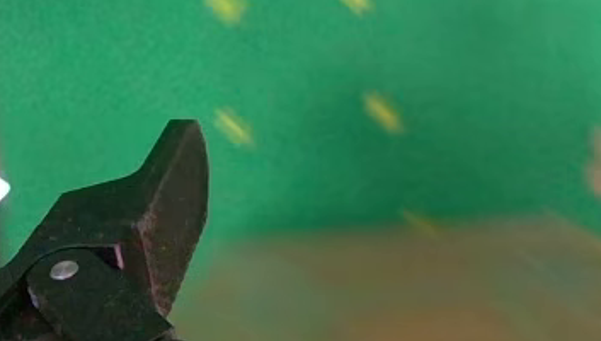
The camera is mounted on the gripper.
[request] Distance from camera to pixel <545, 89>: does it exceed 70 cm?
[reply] no
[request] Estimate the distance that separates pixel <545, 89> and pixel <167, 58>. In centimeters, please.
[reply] 20.6
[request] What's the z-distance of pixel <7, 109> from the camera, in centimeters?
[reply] 43.4
